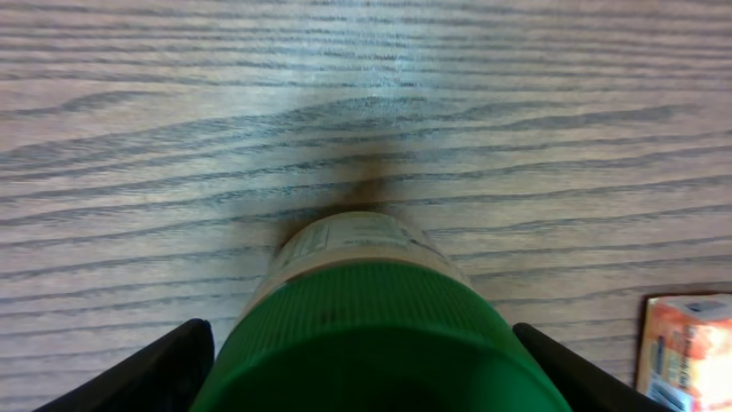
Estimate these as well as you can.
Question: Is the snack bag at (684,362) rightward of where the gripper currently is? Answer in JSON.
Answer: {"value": true}

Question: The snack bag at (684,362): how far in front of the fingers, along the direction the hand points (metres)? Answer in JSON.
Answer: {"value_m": 0.02}

